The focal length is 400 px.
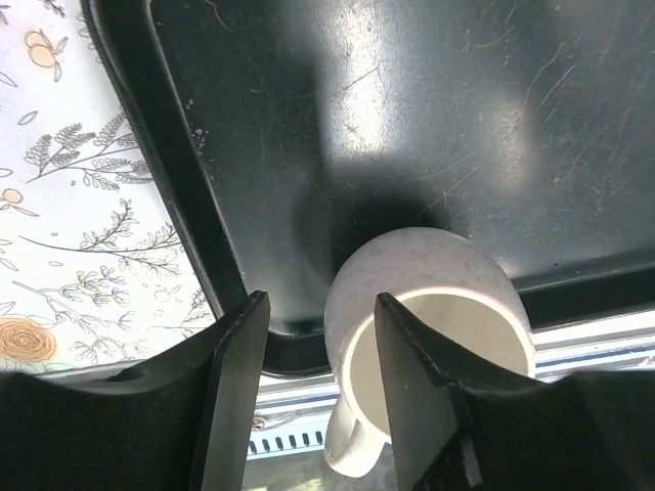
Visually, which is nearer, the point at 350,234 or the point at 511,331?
the point at 511,331

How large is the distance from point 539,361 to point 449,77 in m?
0.227

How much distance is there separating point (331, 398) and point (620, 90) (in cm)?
26.2

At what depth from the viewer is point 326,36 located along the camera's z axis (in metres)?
0.172

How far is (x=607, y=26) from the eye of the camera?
179 millimetres

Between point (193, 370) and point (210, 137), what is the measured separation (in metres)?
0.141

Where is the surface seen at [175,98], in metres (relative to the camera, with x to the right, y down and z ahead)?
(-0.070, -0.069, 0.179)

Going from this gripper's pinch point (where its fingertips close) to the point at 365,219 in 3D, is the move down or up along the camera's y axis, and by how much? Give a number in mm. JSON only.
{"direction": "up", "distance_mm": 36}

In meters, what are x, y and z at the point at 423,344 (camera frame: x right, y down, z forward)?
(0.022, 0.022, 0.094)

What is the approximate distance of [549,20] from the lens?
176mm

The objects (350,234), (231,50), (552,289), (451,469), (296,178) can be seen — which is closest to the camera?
(451,469)

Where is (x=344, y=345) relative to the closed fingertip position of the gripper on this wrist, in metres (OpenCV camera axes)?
(0.010, 0.022, 0.021)

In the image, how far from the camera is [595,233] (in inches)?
9.46

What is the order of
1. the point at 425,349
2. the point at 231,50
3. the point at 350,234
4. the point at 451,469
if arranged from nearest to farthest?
the point at 451,469, the point at 425,349, the point at 231,50, the point at 350,234

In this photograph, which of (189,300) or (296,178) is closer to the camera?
(296,178)

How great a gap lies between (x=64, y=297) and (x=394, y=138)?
0.209 metres

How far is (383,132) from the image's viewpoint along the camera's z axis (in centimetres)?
19.6

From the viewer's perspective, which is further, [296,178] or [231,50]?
[296,178]

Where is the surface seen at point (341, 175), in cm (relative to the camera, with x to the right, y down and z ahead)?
(0.6, -3.9, 20.7)

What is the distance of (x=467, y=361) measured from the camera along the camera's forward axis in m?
0.084

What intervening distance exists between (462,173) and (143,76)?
158 millimetres

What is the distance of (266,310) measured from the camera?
0.150m

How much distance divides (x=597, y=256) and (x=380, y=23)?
19.6 centimetres

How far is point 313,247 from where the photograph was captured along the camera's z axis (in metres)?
0.229

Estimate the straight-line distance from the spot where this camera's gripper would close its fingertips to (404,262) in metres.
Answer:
0.045

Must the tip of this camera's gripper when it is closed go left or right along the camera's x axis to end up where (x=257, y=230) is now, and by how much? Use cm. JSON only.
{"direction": "left", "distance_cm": 3.6}

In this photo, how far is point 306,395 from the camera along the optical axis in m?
0.296
